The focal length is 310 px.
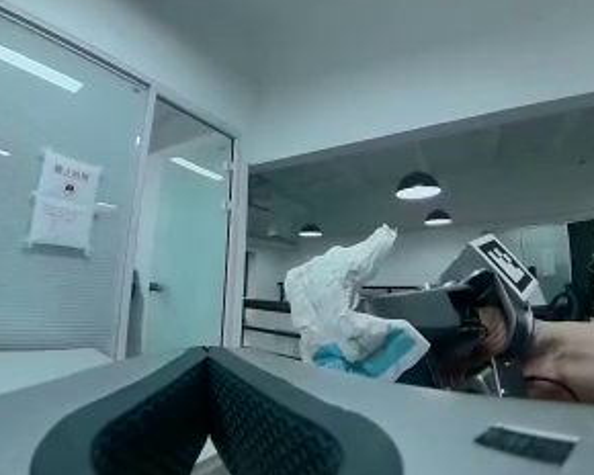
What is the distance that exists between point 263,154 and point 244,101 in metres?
0.559

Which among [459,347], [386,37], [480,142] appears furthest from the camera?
[480,142]

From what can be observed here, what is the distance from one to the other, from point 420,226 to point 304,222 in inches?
93.20

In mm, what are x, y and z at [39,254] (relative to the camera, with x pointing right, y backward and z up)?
(-1150, -1105, -122)

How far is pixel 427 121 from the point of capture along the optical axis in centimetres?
198.3

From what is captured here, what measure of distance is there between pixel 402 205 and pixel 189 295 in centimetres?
503.5

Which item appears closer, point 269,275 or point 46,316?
point 46,316

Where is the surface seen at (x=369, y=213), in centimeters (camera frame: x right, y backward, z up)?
(143.4, -622.8, 44.4)

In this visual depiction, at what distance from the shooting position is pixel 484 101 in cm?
181.1

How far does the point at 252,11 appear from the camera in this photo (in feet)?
7.819

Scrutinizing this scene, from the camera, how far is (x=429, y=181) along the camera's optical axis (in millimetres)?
3461

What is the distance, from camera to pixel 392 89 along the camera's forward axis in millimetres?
2109

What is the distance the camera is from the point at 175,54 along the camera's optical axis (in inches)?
73.14

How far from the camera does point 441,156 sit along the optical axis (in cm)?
504.8

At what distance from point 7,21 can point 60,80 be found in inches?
16.90

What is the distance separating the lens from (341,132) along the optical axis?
2.257 meters

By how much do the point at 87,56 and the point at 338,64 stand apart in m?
1.903

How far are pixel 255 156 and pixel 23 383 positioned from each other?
224.3cm

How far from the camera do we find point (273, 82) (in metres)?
2.592

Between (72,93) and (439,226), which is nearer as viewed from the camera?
(72,93)

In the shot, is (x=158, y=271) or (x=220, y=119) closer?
(x=158, y=271)

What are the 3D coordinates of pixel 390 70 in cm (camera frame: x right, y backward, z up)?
(74.2, -212.9, 119.8)

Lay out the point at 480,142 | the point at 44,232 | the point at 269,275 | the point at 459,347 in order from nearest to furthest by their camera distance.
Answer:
the point at 459,347, the point at 44,232, the point at 480,142, the point at 269,275
